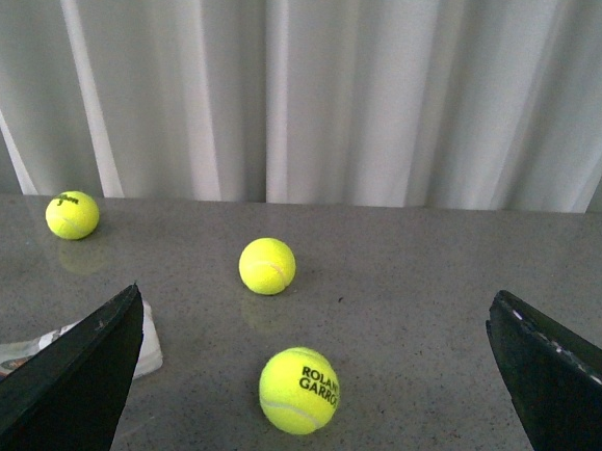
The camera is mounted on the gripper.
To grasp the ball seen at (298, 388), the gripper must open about 0.07m.
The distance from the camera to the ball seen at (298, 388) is 0.33m.
